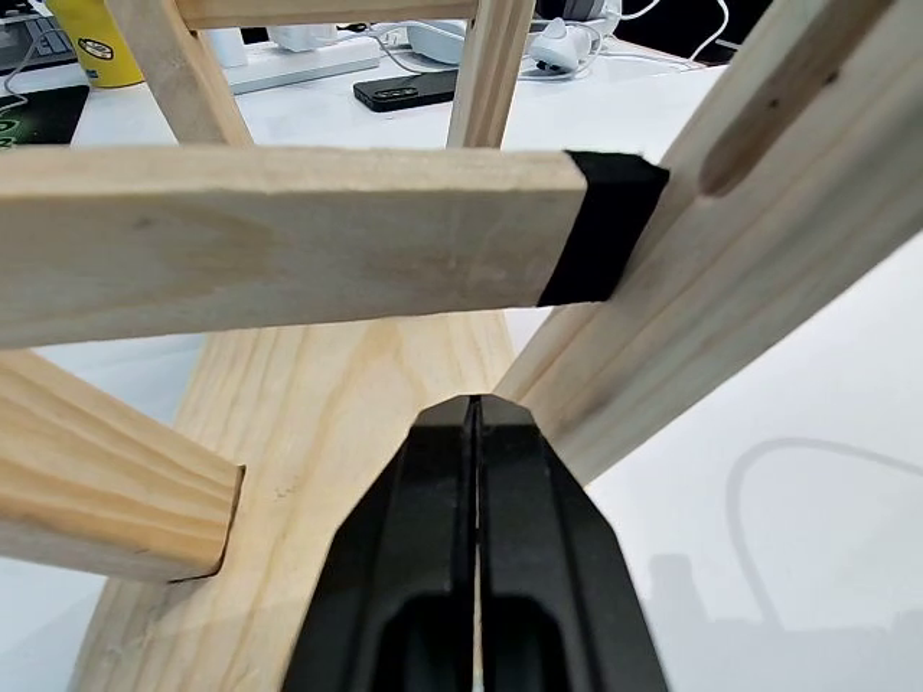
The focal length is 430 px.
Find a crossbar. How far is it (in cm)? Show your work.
Pixel: (289, 237)
Opposite edges: (290, 147), (294, 323)
Size in the image = √((294 − 290)² + (323 − 147)²) = 176 px
Physical size ≈ 2.6 cm
Depth = focal length × physical size ÷ size in the image = 430 × 2.6 ÷ 176 = 6.4 cm
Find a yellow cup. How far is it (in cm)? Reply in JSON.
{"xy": [88, 43], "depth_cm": 48.6}
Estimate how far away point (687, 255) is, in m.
0.073
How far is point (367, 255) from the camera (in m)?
0.064
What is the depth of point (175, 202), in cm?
5.2
